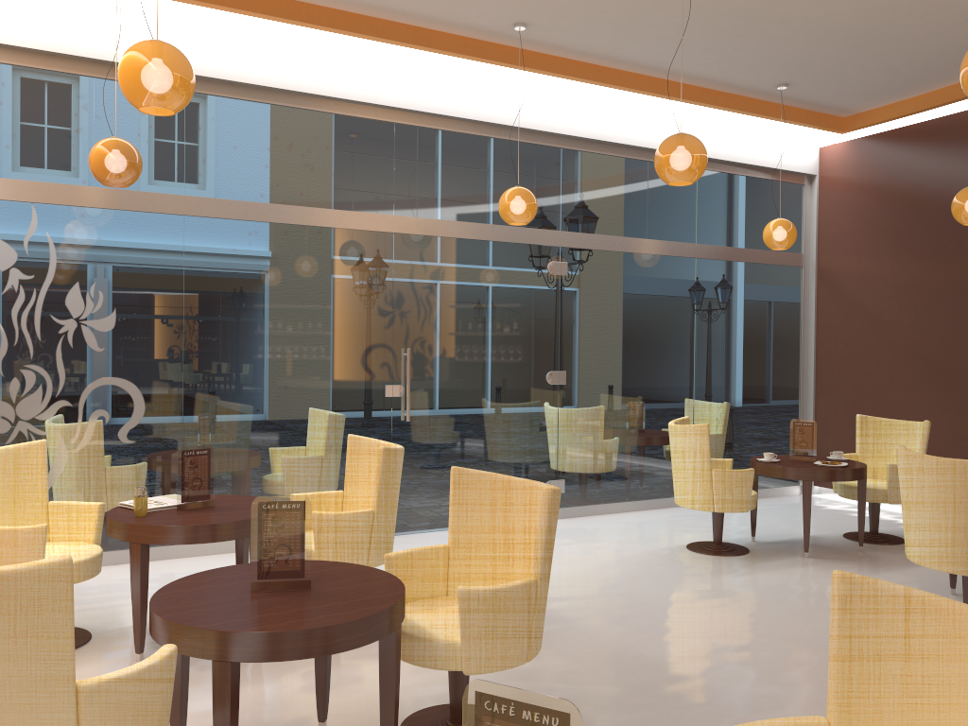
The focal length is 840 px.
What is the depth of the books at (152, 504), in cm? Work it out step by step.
Edges: (118, 506), (179, 499)
Actual size ≈ 33.2 cm
Size in pixels = √((179 - 118)² + (506 - 499)²) = 61 px
Depth = focal length · actual size / size in pixels = 840 · 33.2 / 61 = 457.2 cm
